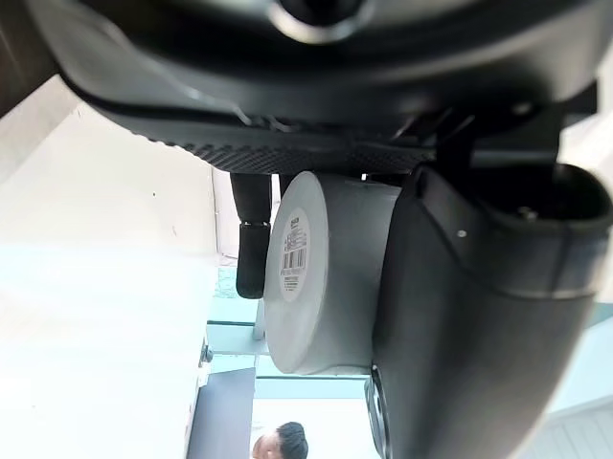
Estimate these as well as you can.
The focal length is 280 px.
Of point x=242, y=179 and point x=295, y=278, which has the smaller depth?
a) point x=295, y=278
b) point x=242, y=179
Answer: a
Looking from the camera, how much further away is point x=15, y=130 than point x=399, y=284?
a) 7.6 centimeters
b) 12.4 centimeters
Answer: a
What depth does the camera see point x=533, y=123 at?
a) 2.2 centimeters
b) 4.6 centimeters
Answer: b
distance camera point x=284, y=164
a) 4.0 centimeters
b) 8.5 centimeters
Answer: b
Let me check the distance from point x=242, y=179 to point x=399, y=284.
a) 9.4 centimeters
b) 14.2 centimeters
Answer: a
